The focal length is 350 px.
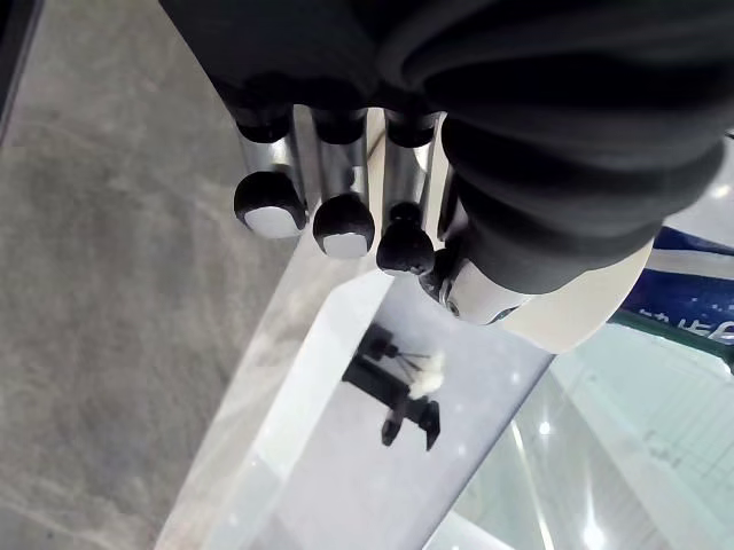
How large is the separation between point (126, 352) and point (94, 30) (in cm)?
17.1

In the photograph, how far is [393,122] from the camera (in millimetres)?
106

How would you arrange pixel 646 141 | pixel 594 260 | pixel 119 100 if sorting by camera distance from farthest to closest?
pixel 119 100
pixel 594 260
pixel 646 141

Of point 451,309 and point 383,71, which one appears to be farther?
point 451,309

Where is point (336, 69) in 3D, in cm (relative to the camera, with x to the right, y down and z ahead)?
(-0.8, -4.3, 7.0)

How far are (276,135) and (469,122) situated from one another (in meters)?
0.058

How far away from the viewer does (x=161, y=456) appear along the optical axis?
0.201 m

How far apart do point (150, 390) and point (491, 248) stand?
20.8 cm

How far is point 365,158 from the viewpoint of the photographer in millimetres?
114

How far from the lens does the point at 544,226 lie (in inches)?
2.48

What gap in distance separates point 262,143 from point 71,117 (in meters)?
0.167

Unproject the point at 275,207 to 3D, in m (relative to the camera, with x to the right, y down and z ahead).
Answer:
(-0.029, -0.022, 0.098)

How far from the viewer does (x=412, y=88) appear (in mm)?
66

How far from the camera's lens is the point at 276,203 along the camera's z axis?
0.098 metres

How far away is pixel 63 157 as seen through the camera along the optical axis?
18.8cm

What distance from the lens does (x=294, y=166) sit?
10.7 centimetres

